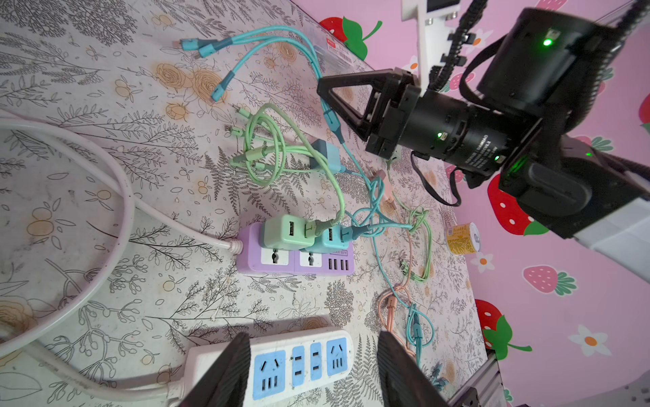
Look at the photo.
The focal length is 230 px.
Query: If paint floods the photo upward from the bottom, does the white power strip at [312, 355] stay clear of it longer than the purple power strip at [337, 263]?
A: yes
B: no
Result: B
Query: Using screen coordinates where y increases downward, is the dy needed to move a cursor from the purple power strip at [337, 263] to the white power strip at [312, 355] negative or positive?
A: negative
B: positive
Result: B
